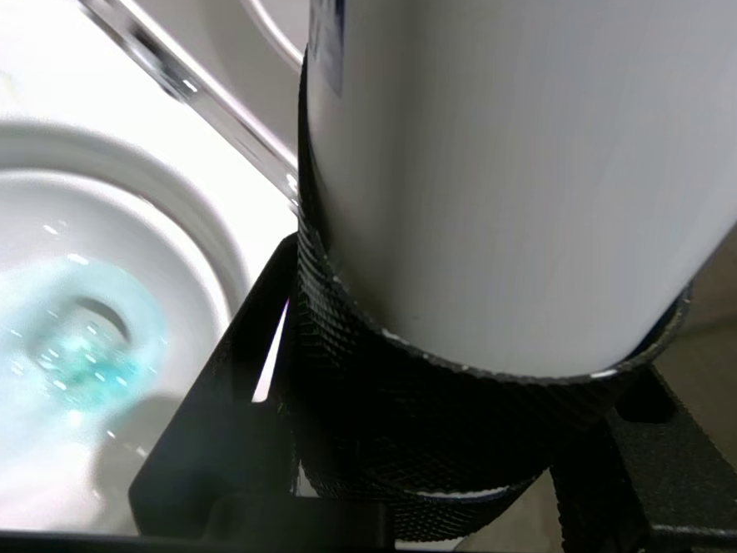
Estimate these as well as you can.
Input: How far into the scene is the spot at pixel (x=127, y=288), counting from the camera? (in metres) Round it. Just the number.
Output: 0.51
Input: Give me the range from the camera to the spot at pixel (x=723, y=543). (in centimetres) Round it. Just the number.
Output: 7
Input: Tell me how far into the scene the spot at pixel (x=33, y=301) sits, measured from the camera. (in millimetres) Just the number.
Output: 493
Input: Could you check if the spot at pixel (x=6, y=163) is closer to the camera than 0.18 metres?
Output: no
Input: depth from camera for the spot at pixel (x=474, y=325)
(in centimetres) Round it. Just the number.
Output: 6
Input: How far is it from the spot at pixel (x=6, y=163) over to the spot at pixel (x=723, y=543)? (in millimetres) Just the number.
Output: 485
